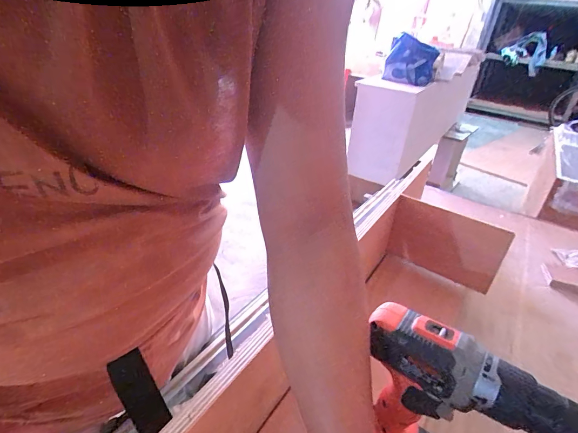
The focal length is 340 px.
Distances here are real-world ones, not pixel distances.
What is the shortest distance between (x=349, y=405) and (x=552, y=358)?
0.547 m

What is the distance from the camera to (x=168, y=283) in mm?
270

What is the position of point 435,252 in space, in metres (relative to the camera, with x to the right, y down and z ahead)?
(0.313, 0.078, 0.726)

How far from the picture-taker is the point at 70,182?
0.183 meters

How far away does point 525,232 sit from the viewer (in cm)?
92.7

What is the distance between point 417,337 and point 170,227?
23.9 centimetres

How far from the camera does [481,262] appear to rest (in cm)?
67.1

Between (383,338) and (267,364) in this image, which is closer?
(383,338)

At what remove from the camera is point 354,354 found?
0.291 m

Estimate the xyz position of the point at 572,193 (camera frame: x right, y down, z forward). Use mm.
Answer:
(1156, -96, 1385)

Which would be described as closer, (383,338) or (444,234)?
(383,338)

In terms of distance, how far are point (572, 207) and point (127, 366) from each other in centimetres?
170.7

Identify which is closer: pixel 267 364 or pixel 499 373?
pixel 499 373

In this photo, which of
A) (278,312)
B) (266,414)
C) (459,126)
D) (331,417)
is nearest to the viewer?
(331,417)

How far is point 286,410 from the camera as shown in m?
0.433

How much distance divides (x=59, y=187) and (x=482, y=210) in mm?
1149

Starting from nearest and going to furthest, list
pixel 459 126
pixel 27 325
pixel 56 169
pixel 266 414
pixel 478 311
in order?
pixel 56 169, pixel 27 325, pixel 266 414, pixel 478 311, pixel 459 126

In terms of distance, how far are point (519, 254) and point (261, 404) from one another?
792 millimetres

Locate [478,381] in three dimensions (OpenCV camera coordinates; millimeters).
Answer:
(160, 140, 287)

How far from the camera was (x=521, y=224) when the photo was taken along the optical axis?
970 mm

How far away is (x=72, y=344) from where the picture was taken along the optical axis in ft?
0.804

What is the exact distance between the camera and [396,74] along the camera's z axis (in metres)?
1.451

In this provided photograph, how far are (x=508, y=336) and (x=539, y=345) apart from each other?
0.160 feet
